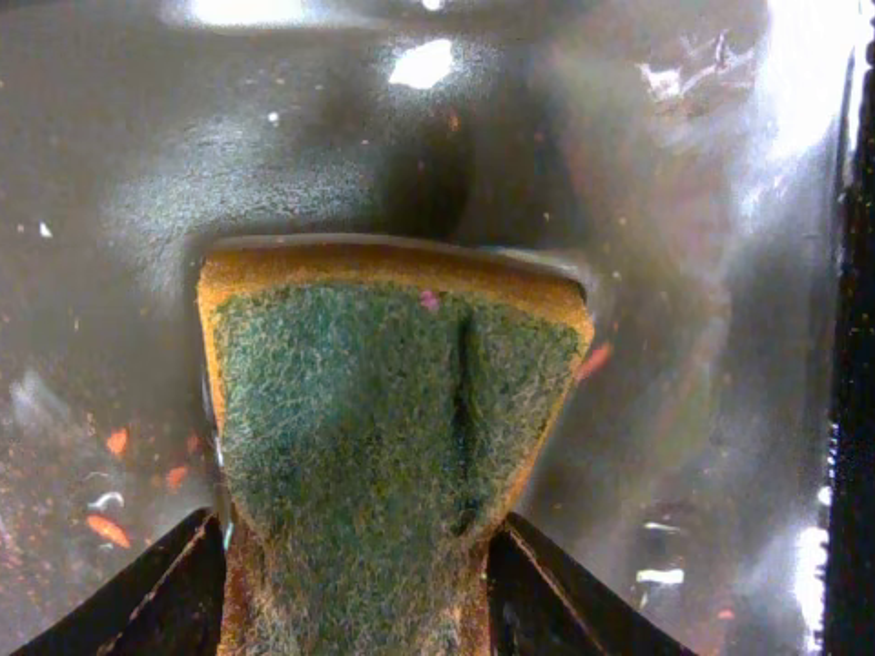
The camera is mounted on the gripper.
Measured at the fingertips, my distance to the green-faced yellow sponge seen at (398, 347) is 37 millimetres.
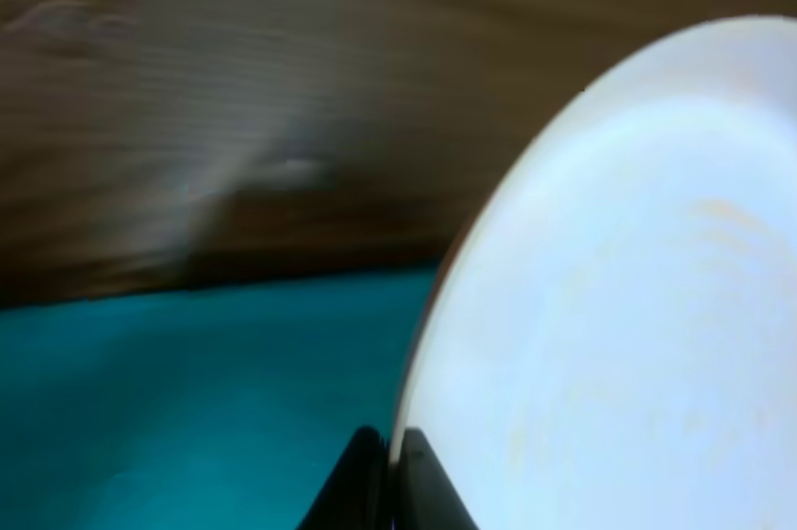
Measured at the fingertips, my distance to the plate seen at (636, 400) is 54 millimetres.
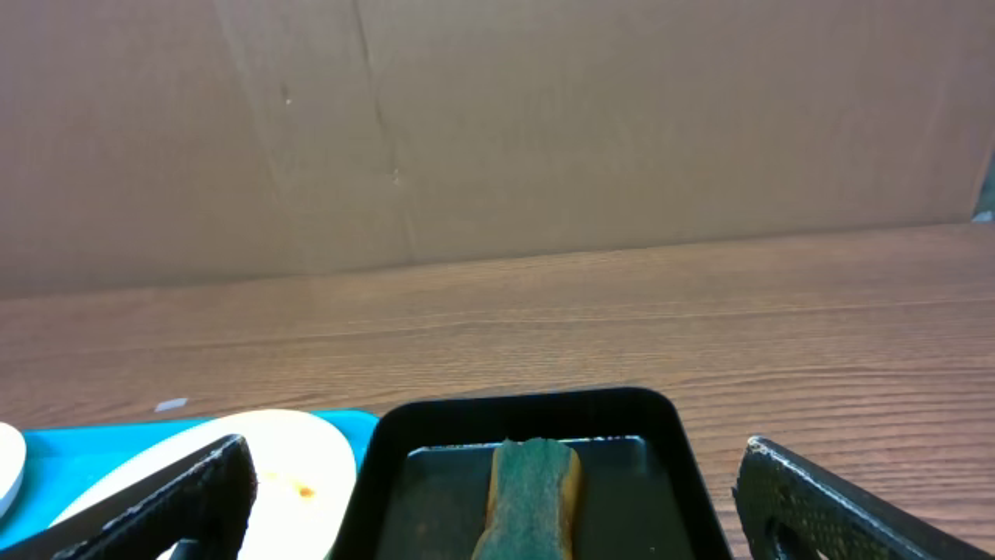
Measured at the fingertips, my distance to the black tray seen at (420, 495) is 248 millimetres.
